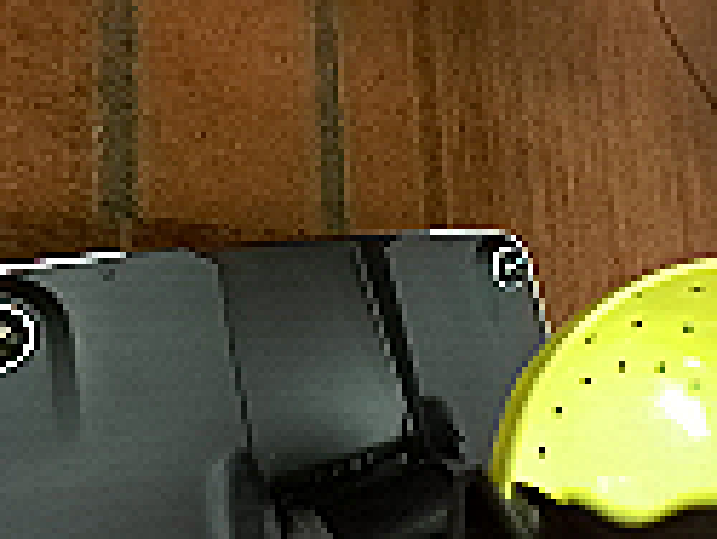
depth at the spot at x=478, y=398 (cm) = 63.4
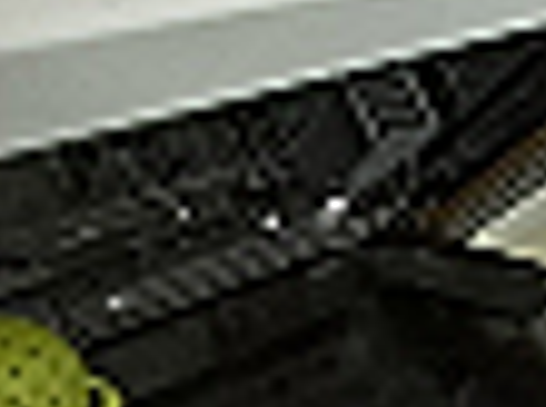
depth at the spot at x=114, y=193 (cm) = 86.7
